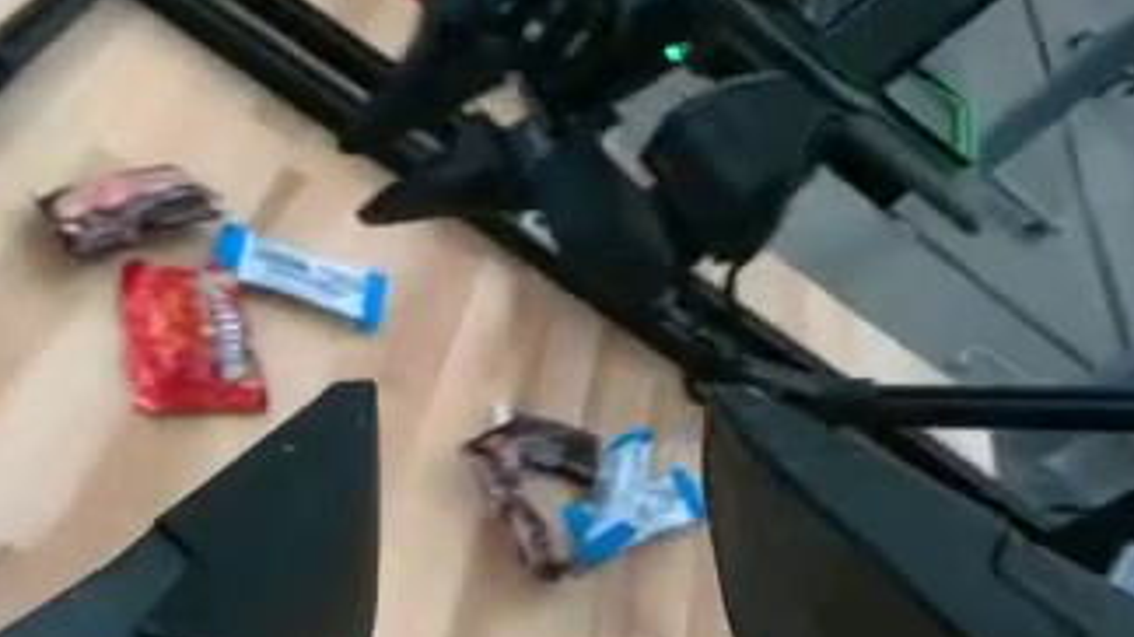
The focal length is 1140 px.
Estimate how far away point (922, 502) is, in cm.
8.0
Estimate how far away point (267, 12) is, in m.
0.70
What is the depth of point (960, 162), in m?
1.00
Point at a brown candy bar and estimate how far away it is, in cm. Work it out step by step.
Pixel: (120, 208)
Edges: (57, 230), (197, 183)
Apparent size = sqrt((197 - 57)^2 + (230 - 183)^2) = 148 px
Physical size: about 7.3 cm
Distance from the camera = focal length * physical size / apparent size = 1140 * 7.3 / 148 = 56.2 cm
